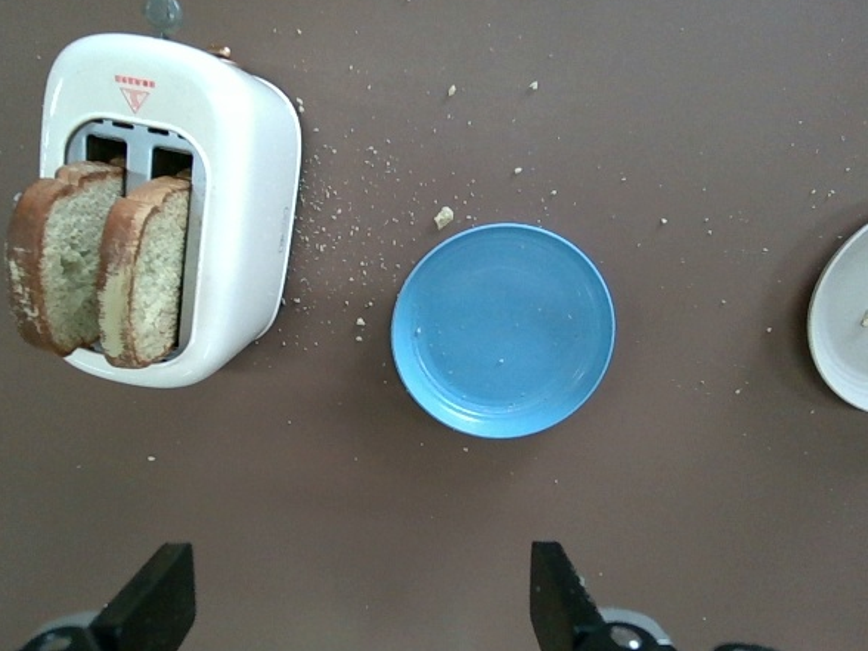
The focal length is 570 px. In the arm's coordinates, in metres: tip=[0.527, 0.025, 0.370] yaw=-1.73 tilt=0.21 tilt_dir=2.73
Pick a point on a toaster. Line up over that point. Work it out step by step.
Toaster: at (242, 183)
Spot straight below the gripper: (409, 292)
Error right in the picture ≈ -0.099 m
Error up in the picture ≈ 0.098 m
Picture right, in the arm's axes = (cos(yaw), sin(yaw)) = (cos(-1.73), sin(-1.73)) = (-0.159, -0.987)
Picture up, in the arm's axes = (-sin(yaw), cos(yaw)) = (0.987, -0.159)
Move = error right × picture right + error up × picture up = -0.099 × (-0.159, -0.987) + 0.098 × (0.987, -0.159) = (0.112, 0.082) m
Target = tip + move = (0.527, 0.025) + (0.112, 0.082) = (0.639, 0.107) m
Distance to move = √(0.112² + 0.082²) = 0.139 m
Lined up already (within 0.02 m)? 0.139 ≥ 0.02, so no
